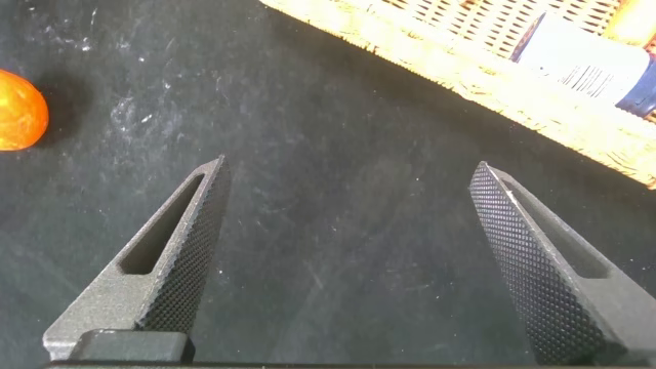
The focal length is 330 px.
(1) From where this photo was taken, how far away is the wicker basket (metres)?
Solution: 0.195
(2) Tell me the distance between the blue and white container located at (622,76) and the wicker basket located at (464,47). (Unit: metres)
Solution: 0.093
